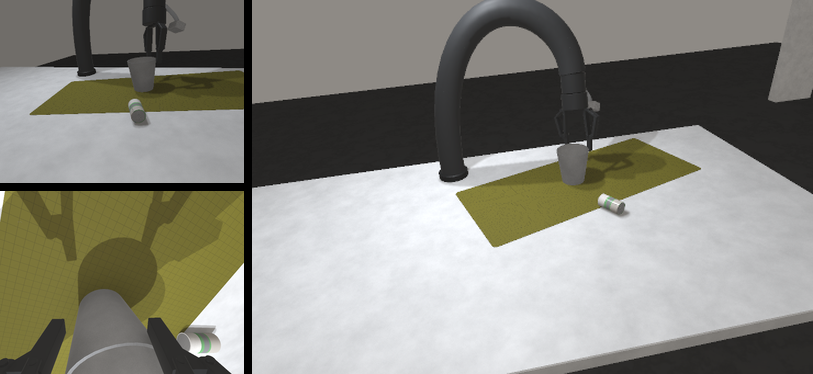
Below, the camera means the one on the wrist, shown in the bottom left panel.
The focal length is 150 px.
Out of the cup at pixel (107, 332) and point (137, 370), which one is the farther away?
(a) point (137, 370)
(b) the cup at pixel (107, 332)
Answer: a
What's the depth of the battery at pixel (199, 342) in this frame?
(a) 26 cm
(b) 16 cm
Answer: a
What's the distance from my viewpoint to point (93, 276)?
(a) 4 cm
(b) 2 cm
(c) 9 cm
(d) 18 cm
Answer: d
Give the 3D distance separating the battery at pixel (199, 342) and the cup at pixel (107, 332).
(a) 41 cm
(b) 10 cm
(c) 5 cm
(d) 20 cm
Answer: d
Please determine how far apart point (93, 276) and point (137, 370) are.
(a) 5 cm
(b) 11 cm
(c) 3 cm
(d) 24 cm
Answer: b
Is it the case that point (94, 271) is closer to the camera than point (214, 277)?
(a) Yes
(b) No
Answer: a
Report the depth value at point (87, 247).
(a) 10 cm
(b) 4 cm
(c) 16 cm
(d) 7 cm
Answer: c
